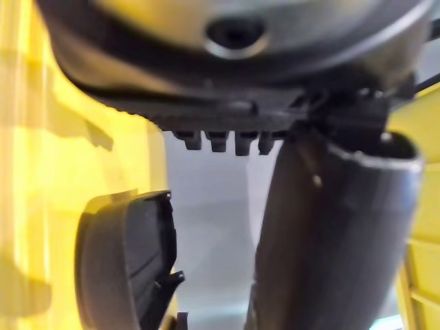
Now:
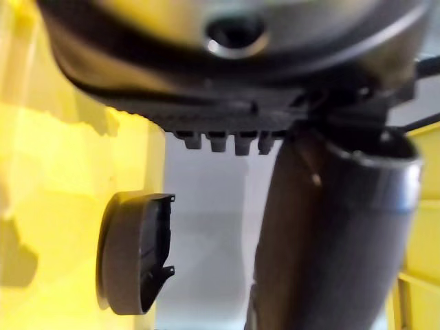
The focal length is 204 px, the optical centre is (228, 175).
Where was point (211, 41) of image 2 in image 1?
moved
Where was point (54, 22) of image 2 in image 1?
on the gripper
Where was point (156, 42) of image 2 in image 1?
on the gripper
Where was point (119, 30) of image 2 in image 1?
on the gripper
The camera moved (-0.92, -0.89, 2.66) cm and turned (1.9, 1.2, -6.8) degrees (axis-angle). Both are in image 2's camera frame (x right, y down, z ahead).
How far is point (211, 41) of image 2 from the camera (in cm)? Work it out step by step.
In image 1: it moved, so can't triangulate
Depth by eye: about 4.2 cm
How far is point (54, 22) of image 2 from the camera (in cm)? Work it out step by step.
In image 1: it moves with the camera, so can't triangulate
Depth by eye: about 3.9 cm
